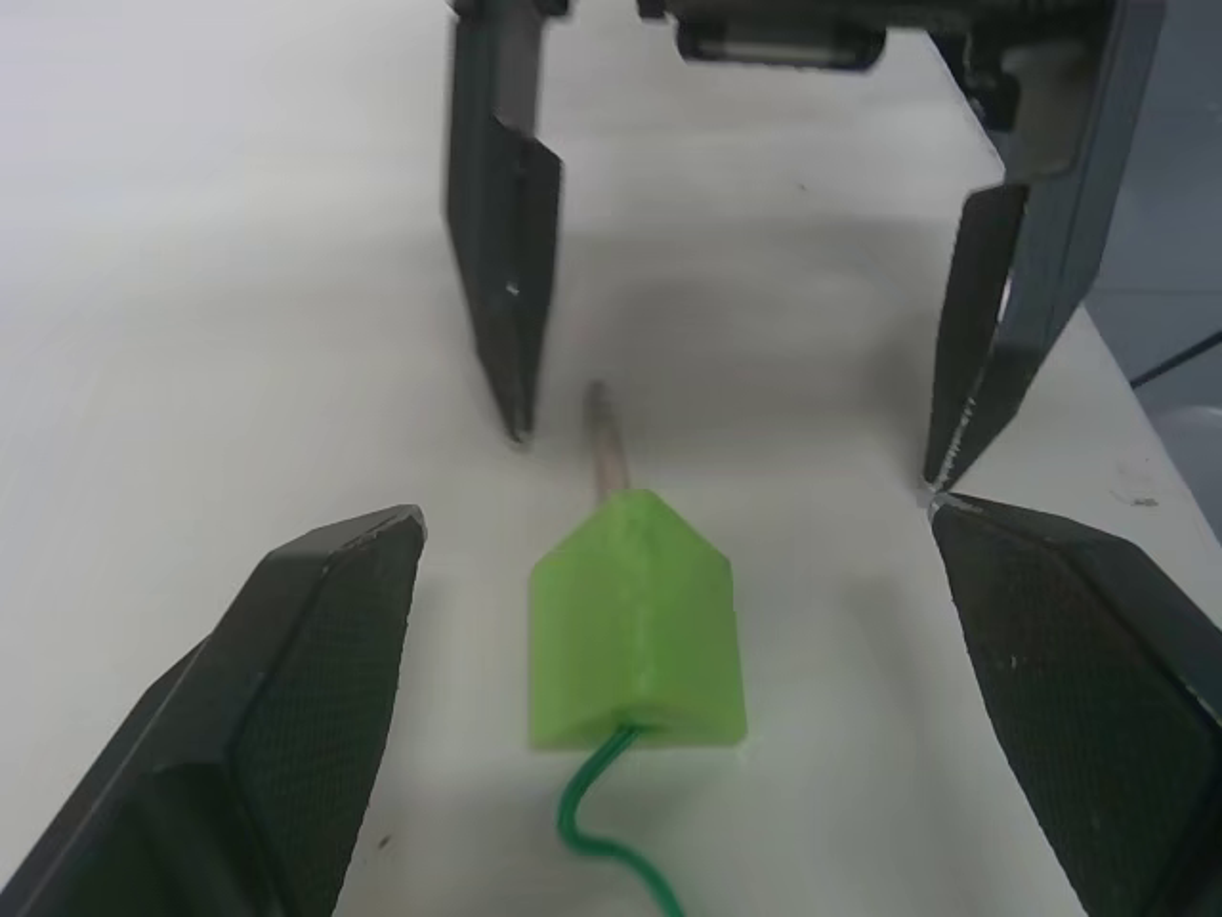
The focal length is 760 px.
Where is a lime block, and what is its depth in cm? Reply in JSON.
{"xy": [634, 623], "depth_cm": 9.0}
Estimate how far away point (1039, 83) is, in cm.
10.8
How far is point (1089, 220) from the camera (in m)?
0.10
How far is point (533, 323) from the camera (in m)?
0.12
